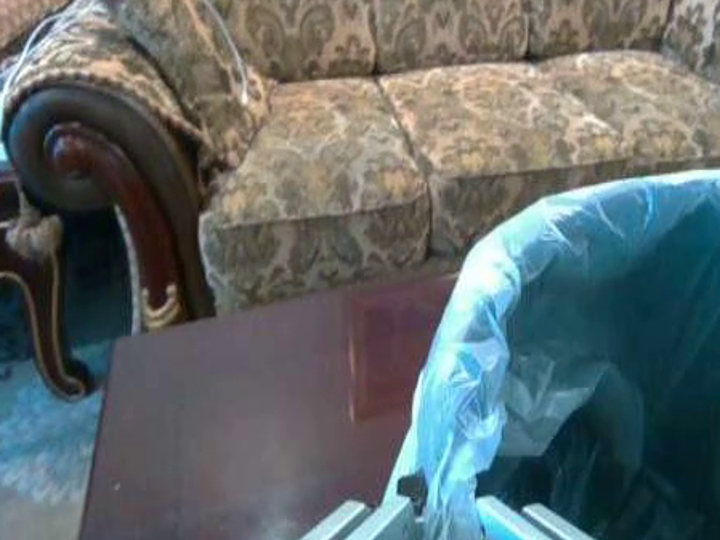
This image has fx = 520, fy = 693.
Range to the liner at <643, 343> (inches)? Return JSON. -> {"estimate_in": 10.7}
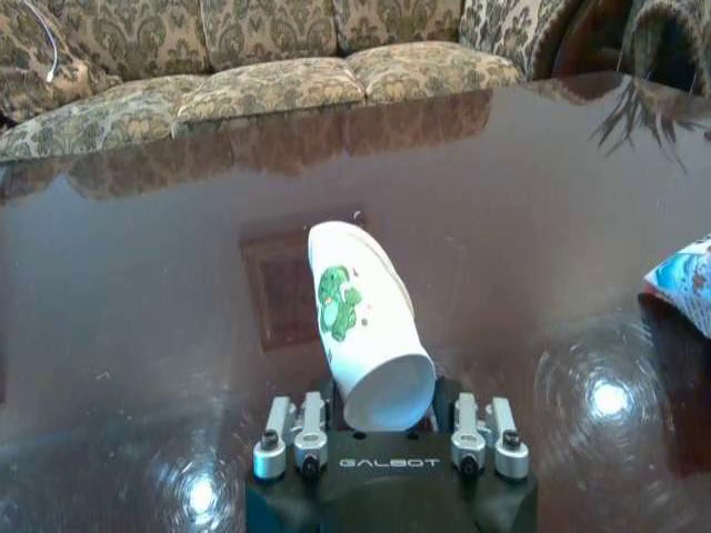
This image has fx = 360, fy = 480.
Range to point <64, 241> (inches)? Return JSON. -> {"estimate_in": 15.9}
